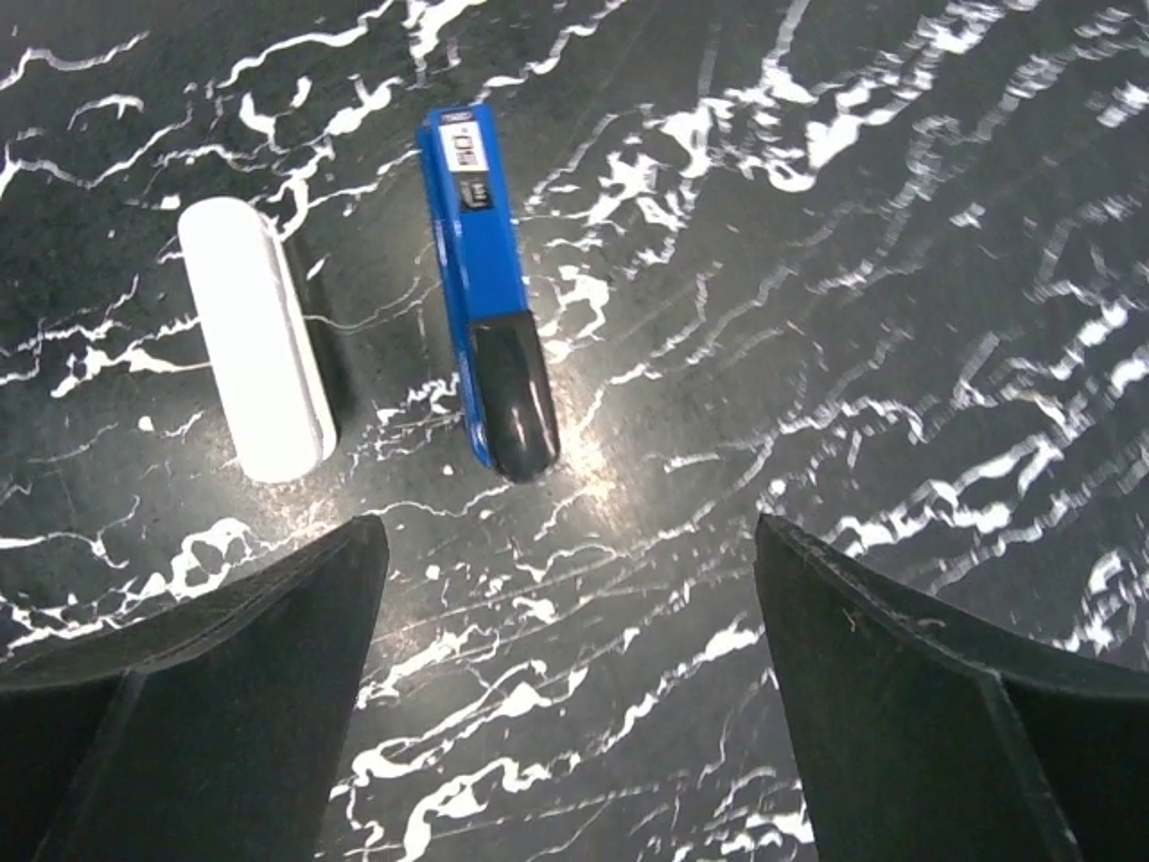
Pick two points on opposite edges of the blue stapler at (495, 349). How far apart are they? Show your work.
True size ~ 14.1 cm
Edges: (446, 109), (523, 480)
Size in pixels = sqrt((523 - 446)**2 + (480 - 109)**2) = 379 px
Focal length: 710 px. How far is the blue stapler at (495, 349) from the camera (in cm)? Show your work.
Distance from the camera = focal length * true size / size in pixels = 710 * 14.1 / 379 = 26.4 cm
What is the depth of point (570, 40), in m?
0.30
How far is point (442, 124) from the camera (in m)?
0.26
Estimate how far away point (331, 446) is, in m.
0.30
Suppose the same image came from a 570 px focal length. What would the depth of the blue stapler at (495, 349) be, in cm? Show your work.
Distance from the camera = focal length * true size / size in pixels = 570 * 14.1 / 379 = 21.2 cm
